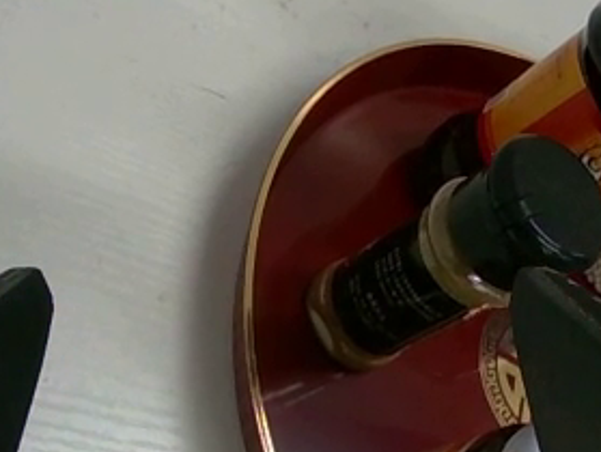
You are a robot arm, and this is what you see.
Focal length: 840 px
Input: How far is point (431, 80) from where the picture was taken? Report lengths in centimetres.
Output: 38.2 centimeters.
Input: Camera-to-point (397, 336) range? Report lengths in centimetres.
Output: 27.6 centimeters.
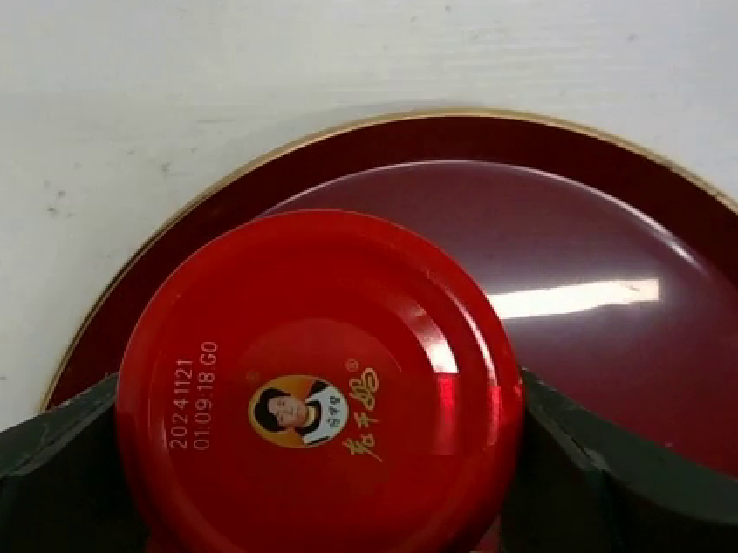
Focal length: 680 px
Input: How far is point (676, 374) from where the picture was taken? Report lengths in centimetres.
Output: 25.5 centimeters.
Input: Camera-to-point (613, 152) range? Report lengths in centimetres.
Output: 24.6 centimeters.
